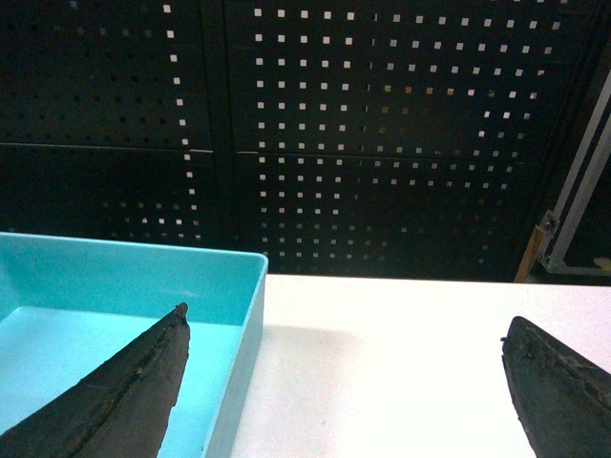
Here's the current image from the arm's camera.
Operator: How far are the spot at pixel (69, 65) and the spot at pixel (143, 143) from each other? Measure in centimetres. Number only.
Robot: 16.9
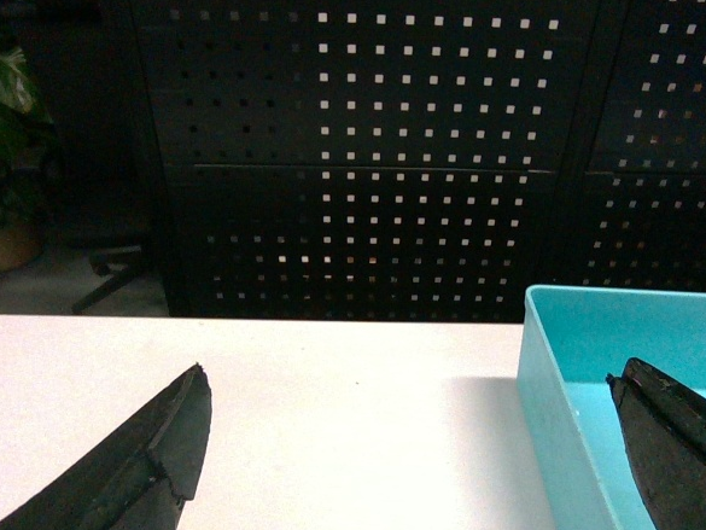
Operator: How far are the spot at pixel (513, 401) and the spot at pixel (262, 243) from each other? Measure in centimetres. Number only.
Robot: 49.2
